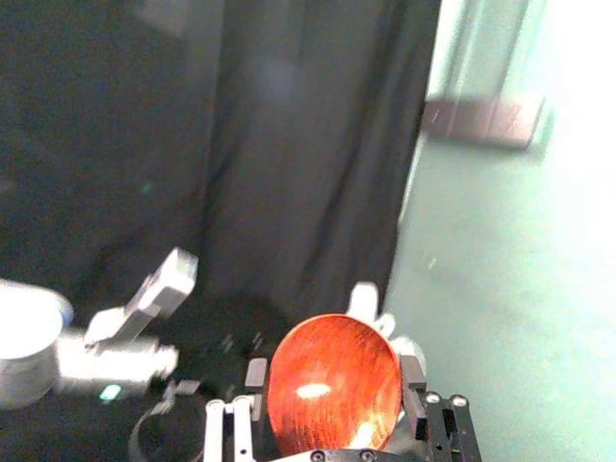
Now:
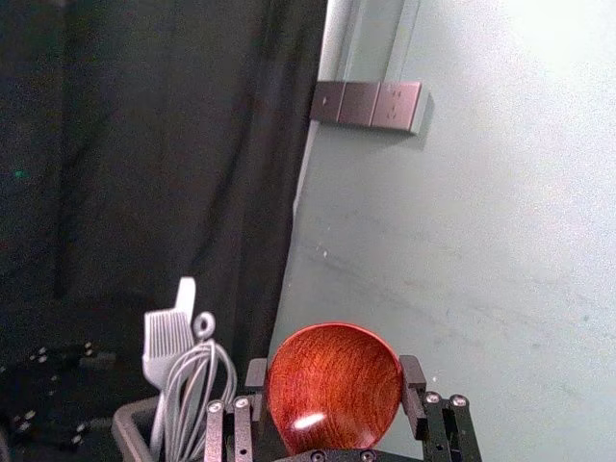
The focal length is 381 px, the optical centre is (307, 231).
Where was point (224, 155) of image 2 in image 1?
[338, 169]
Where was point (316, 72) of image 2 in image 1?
[425, 90]
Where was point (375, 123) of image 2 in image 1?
[490, 137]
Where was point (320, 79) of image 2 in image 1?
[429, 97]
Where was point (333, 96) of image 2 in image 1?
[444, 112]
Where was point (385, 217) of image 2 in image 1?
[498, 229]
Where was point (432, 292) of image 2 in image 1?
[551, 306]
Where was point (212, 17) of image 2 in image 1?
[334, 46]
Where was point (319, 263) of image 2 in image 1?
[424, 273]
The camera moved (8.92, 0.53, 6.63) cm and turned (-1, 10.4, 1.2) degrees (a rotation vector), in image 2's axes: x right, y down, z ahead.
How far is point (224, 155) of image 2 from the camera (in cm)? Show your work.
Same point in image 1: (338, 169)
Lens distortion: small
With the camera's turn undone = (338, 169) rotated by (1, -10.4, -1.2) degrees = (267, 162)
Parallax in x = 267 - 224 = 43 px
Pixels from centre = 267 - 307 = -40 px
Depth = (focal length × move right - pixels from centre × move ahead) / parallax = (381 × 8.92 - (-40) × 6.63) / 43 = (3398.52 - (-265.2)) / 43 = 3663.72 / 43 = 85.2 cm
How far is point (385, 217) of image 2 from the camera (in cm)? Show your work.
Same point in image 1: (498, 229)
Lens distortion: small
With the camera's turn undone = (498, 229) rotated by (1, -10.4, -1.2) degrees = (418, 220)
Parallax in x = 418 - 385 = 33 px
Pixels from centre = 418 - 307 = 111 px
Depth = (focal length × move right - pixels from centre × move ahead) / parallax = (381 × 8.92 - 111 × 6.63) / 33 = (3398.52 - 735.93) / 33 = 2662.59 / 33 = 80.7 cm
